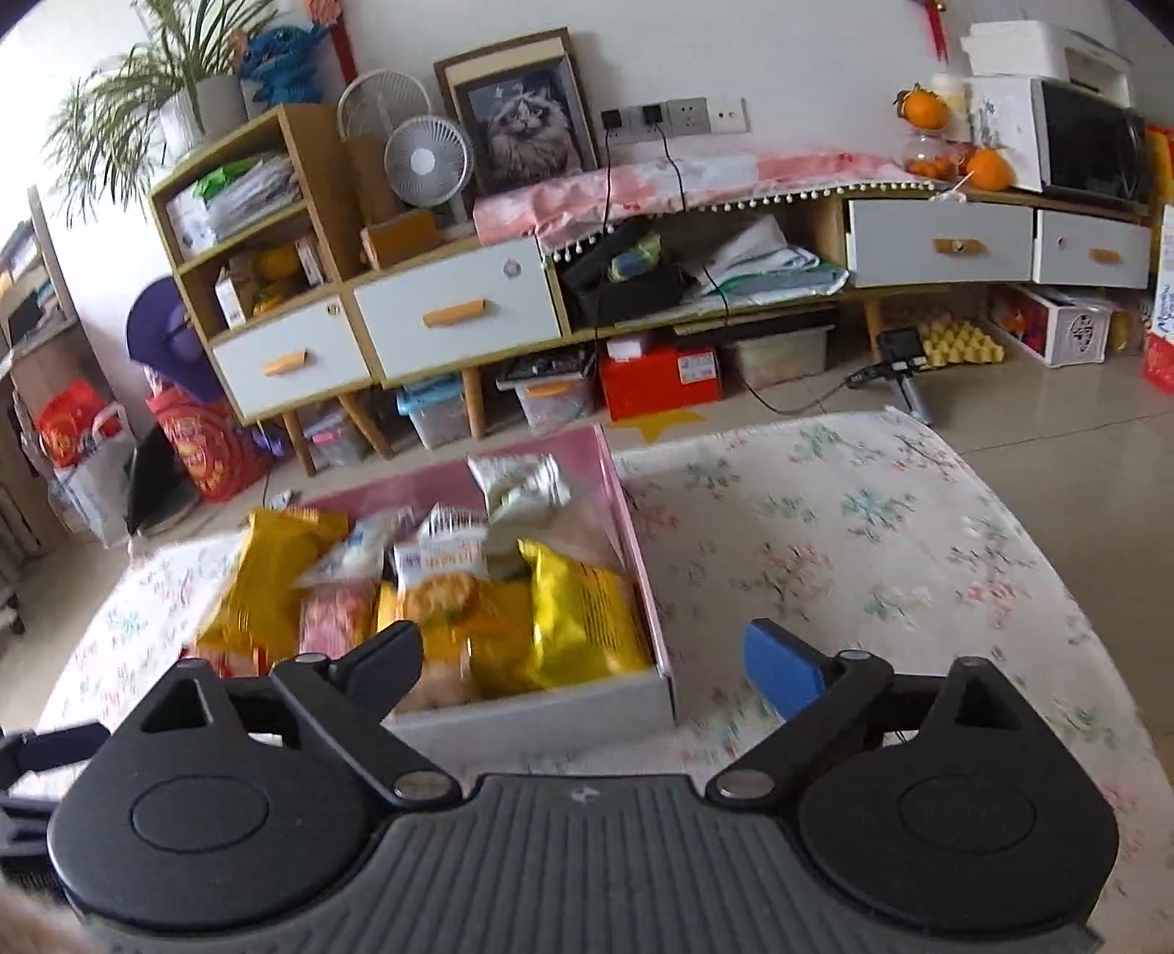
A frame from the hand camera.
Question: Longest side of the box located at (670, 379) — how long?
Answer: 0.228 m

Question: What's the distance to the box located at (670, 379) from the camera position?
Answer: 1.037 m

